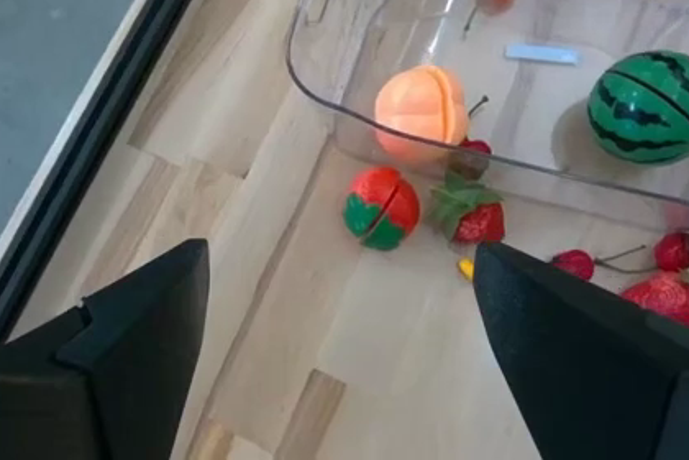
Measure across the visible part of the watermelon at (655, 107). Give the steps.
Physical size: about 6.0 cm
Endpoints: (655, 51), (655, 165)
Size in pixels = 165 - 51 = 114 px
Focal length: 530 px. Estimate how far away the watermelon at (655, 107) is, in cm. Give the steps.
Distance from the camera = focal length * physical size / size in pixels = 530 * 6.0 / 114 = 27.9 cm
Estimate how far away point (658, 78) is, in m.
0.270
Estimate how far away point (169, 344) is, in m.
0.082
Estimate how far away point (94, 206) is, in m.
0.357
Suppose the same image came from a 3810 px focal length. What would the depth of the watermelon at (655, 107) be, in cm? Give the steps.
Distance from the camera = focal length * physical size / size in pixels = 3810 * 6.0 / 114 = 200.5 cm
